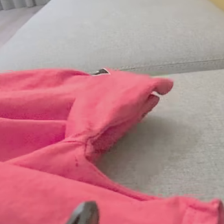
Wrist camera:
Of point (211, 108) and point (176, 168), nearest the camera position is point (176, 168).
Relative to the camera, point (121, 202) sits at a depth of one hundred fifty-six millimetres.
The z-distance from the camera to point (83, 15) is eight hundred forty-two millimetres.
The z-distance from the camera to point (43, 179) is one hundred sixty millimetres.
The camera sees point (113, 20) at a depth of seven hundred thirty-three millimetres.
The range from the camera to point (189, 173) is two hundred eight millimetres.
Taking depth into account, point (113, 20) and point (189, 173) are five hundred seventy-three millimetres apart.
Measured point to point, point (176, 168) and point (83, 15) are six hundred eighty-eight millimetres apart.
